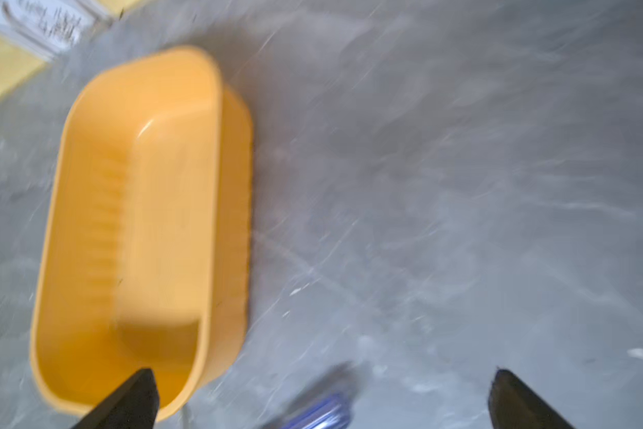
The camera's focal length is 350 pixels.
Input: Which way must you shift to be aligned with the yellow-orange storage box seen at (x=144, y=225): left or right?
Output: Left
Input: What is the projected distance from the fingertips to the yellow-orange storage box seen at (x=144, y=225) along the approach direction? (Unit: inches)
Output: 8.7in
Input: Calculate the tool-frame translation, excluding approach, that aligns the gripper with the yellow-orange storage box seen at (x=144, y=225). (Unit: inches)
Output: Left: 6.3in, down: 3.6in
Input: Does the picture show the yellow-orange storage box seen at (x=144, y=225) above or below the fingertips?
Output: Above
